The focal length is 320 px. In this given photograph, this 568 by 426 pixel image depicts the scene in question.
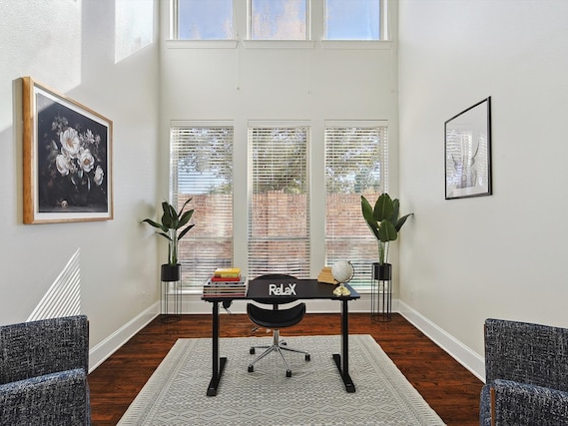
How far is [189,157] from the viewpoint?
4607 mm

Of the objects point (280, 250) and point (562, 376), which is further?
point (280, 250)

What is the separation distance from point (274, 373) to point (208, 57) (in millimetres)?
4093

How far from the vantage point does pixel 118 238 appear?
3.38 meters

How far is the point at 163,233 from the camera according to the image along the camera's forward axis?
13.6ft

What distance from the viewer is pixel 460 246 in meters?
3.04

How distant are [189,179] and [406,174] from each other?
300 cm

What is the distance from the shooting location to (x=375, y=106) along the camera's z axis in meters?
4.60

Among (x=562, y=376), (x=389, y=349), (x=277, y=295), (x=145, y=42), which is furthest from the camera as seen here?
(x=145, y=42)

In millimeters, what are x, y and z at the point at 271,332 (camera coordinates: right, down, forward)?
(-154, 1417, 3835)

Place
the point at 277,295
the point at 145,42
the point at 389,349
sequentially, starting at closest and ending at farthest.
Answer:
1. the point at 277,295
2. the point at 389,349
3. the point at 145,42

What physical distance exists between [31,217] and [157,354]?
1.77 m

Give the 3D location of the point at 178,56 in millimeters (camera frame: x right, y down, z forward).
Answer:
(-1481, -2192, 4528)

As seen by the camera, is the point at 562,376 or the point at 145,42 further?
the point at 145,42

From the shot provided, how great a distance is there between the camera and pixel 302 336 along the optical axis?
3611mm

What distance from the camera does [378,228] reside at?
4.07m

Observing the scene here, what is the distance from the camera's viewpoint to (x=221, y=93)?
455 centimetres

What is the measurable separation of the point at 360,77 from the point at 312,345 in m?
3.60

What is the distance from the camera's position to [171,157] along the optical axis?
181 inches

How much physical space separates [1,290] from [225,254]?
9.15ft

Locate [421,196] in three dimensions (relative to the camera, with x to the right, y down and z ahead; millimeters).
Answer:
(1646, -202, 3892)

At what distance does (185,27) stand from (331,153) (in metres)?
2.77

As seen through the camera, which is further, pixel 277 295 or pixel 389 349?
pixel 389 349
